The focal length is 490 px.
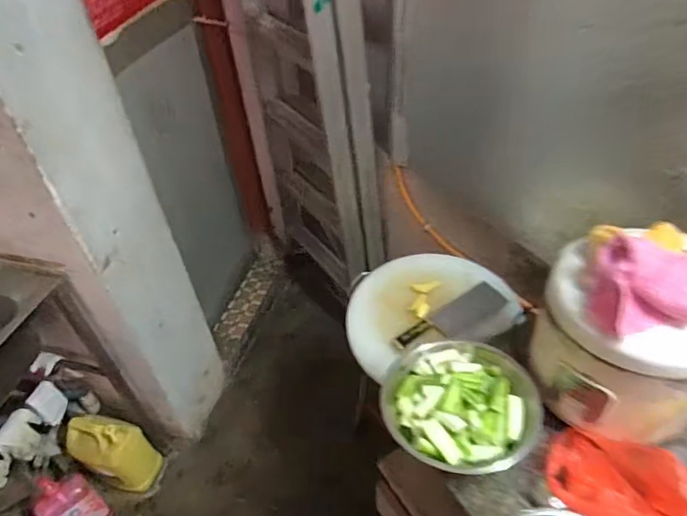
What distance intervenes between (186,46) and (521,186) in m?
1.16

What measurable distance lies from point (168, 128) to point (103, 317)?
67.3 centimetres

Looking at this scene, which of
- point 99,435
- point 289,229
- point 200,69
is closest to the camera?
point 99,435

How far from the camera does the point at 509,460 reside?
67.6 centimetres

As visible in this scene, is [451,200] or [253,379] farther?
[253,379]

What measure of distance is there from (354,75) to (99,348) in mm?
1008

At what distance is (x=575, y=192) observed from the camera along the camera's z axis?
3.337 feet

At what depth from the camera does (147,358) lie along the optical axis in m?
1.36

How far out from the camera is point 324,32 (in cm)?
127.8

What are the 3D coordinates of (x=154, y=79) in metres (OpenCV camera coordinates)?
(-0.557, -0.520, 1.533)

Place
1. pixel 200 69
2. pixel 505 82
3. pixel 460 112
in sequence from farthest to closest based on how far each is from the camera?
pixel 200 69 → pixel 460 112 → pixel 505 82

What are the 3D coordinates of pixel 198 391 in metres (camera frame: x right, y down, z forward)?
(-0.502, 0.469, 1.672)

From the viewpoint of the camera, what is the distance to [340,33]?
1307mm

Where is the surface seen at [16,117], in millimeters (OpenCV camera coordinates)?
(-567, -239, 899)

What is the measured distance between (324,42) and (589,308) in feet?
3.18

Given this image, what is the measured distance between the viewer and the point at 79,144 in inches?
40.50

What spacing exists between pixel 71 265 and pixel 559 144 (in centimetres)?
109.7

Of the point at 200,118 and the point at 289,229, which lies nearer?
the point at 200,118

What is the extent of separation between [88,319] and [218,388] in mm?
699

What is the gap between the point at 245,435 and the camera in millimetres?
1812

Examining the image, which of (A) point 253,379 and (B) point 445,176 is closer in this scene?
(B) point 445,176

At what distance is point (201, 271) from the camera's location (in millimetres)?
1865

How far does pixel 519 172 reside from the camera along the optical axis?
1134 millimetres
